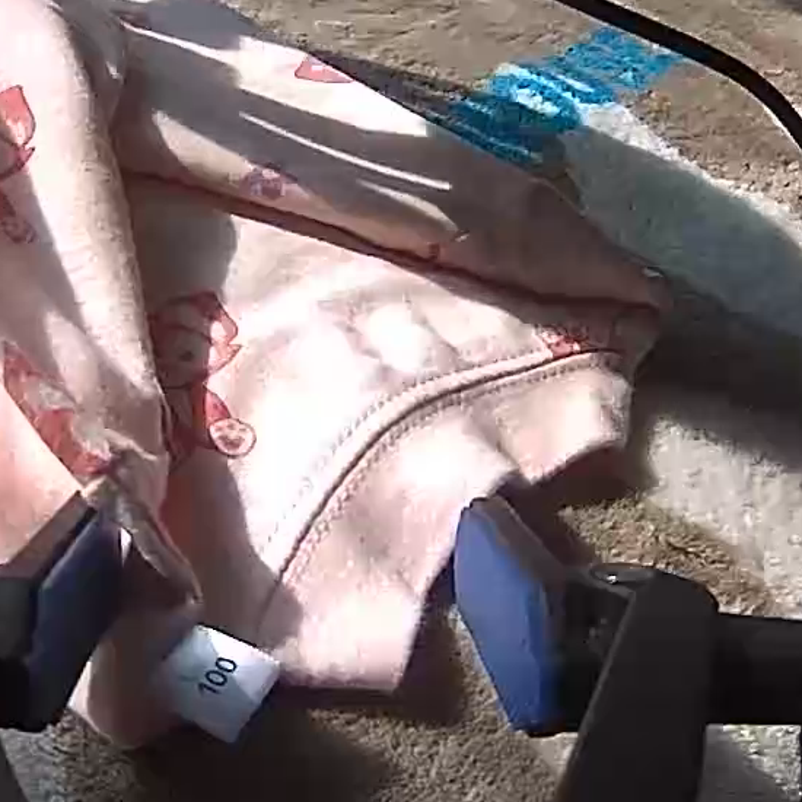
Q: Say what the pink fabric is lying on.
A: A brown and whitish, rug-like surface
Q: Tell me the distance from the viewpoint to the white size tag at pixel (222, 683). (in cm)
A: 13.7 centimetres
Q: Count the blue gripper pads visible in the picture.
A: There are two blue gripper pads.
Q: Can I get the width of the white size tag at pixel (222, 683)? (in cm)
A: 1.4 centimetres
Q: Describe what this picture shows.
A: A gripper with dark arms is positioned over a pale pink printed garment lying in patchy sunlight on a brown and whitish textured surface.
